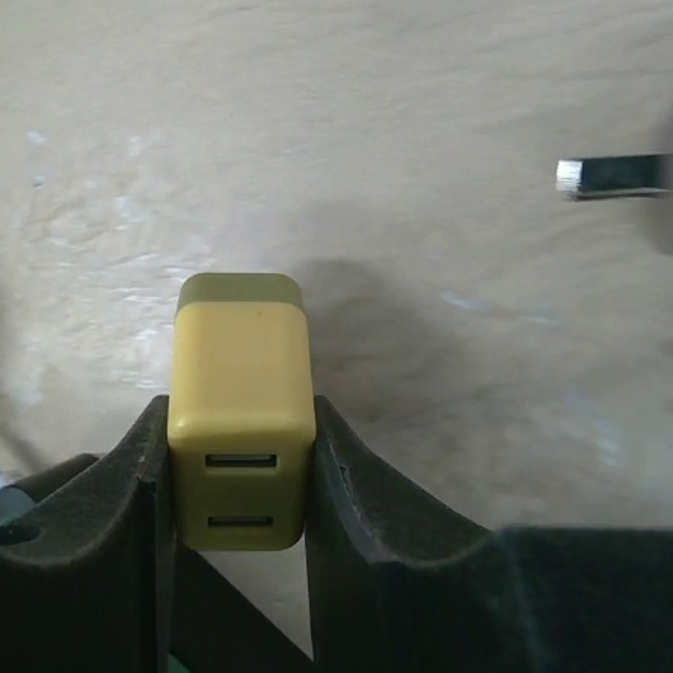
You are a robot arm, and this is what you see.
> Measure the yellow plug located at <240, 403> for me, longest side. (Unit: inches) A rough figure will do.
2 in
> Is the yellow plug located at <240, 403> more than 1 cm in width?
Yes
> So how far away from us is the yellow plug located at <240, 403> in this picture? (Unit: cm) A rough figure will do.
11 cm
